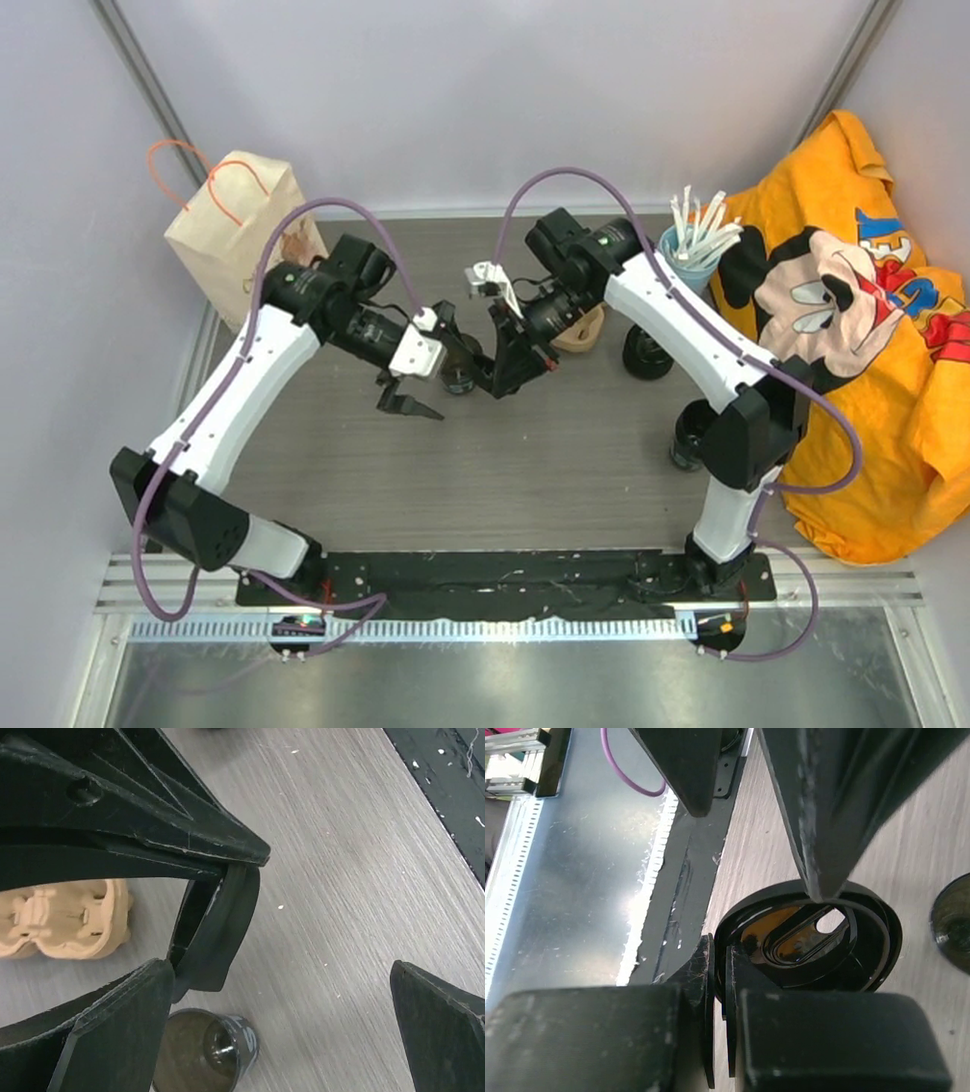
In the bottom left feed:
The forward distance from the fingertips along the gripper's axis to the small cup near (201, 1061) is 57 millimetres.
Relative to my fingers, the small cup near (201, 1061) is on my left.
